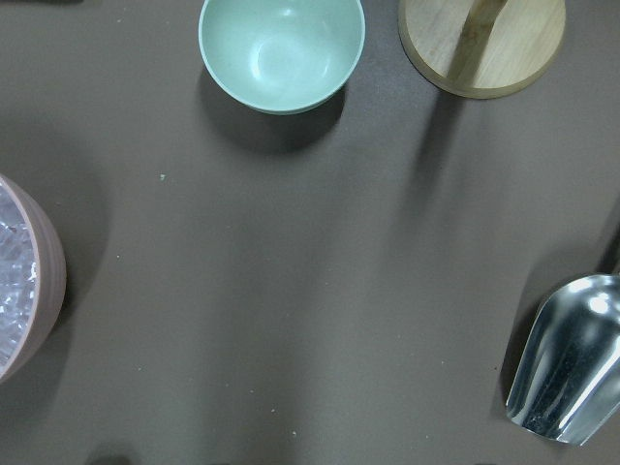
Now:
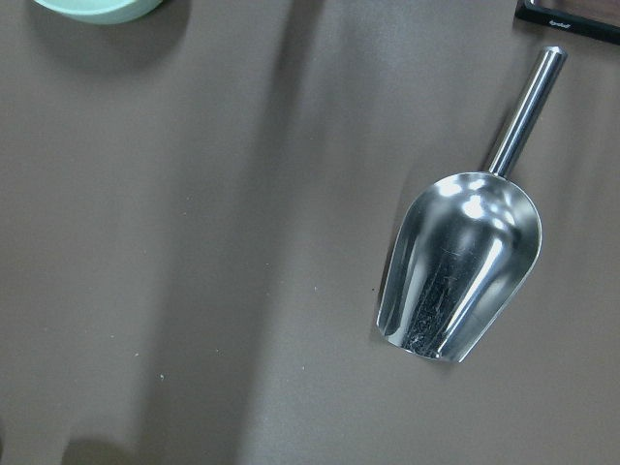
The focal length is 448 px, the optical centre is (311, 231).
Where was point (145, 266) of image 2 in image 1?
[287, 330]
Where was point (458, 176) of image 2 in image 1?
[589, 278]
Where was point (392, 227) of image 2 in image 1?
[516, 312]
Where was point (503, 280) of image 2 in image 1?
out of view
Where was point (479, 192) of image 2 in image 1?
[605, 291]
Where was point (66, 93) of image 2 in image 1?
[228, 169]
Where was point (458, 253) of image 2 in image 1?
[582, 344]
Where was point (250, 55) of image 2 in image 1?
[394, 148]
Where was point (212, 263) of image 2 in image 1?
[348, 332]
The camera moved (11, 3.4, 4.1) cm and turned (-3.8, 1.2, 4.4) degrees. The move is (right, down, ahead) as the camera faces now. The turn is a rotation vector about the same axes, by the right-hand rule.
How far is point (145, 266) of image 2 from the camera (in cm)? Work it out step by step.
Match in image 1: (287, 330)
Lens distortion: small
Corrected for the turn = (287, 330) rotated by (3.8, -1.2, -4.4) degrees = (284, 301)
Disparity in x = 284 − 145 = 139 px
Pixels from centre = 284 − 311 = -27 px
Depth = (focal length × move right − pixels from centre × move ahead) ÷ disparity = (448 × 11 − (-27) × 4.1) ÷ 139 = (4928 − (-110.7)) ÷ 139 = 5038.7 ÷ 139 = 36.2 cm
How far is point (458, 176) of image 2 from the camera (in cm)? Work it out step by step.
Match in image 1: (589, 278)
Lens distortion: small
Corrected for the turn = (589, 278) rotated by (3.8, -1.2, -4.4) degrees = (577, 227)
Disparity in x = 577 − 458 = 119 px
Pixels from centre = 577 − 311 = 266 px
Depth = (focal length × move right − pixels from centre × move ahead) ÷ disparity = (448 × 11 − 266 × 4.1) ÷ 119 = (4928 − 1090.6) ÷ 119 = 3837.4 ÷ 119 = 32.2 cm
